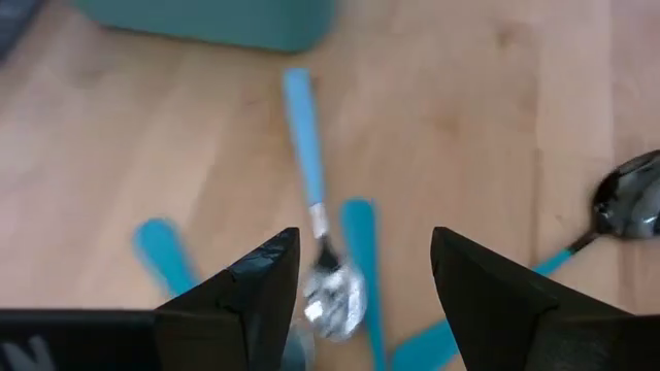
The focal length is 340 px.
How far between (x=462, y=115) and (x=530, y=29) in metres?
0.090

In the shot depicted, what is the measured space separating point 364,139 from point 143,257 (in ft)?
0.468

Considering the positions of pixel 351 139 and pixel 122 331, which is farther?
pixel 351 139

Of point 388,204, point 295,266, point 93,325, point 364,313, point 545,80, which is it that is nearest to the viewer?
point 93,325

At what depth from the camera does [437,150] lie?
0.202 meters

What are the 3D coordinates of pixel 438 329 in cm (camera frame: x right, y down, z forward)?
(5.4, 7.1, 16.8)

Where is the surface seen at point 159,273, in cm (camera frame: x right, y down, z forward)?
(-9.4, 4.6, 17.9)

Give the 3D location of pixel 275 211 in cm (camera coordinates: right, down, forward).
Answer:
(-3.2, 1.3, 19.1)

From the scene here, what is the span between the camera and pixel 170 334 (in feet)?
0.121

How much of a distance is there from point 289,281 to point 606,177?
0.194 meters

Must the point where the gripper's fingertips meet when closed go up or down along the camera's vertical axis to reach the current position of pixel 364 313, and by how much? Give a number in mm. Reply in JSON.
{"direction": "down", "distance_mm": 45}

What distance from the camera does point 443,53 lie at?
0.742 ft

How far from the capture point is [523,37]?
0.230 meters

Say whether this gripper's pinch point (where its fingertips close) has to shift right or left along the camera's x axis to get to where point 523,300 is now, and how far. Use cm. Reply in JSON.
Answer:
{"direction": "right", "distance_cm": 2.6}

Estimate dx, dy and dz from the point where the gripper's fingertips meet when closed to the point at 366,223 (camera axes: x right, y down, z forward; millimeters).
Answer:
(9, 0, 78)

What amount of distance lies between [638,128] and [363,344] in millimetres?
214

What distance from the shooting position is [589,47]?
8.91 inches

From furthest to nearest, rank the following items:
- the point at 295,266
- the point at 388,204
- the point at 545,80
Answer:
the point at 545,80 → the point at 388,204 → the point at 295,266

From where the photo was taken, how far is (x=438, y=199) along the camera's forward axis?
0.631 feet

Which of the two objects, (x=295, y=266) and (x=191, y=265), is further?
(x=191, y=265)

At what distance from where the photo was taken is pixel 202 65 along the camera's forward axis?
0.738ft

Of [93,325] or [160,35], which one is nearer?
[93,325]

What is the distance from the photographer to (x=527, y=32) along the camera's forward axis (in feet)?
0.759

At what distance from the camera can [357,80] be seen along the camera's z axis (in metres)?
0.220

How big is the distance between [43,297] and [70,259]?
22 millimetres

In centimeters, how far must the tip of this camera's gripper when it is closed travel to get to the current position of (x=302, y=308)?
8.1

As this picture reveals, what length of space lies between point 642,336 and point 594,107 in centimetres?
22.5
